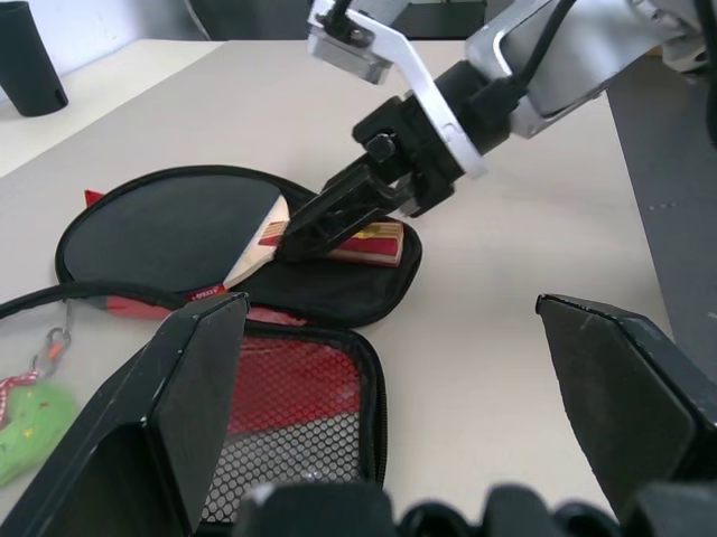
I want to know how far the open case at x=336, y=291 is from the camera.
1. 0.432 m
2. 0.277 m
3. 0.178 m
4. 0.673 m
2

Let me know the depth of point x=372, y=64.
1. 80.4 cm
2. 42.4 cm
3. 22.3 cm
3

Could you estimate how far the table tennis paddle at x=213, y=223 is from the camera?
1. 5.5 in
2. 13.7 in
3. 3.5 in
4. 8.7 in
2

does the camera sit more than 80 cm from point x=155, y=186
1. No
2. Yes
1

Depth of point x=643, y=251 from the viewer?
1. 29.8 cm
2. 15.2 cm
1

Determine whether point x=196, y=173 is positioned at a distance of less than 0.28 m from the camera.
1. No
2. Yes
1

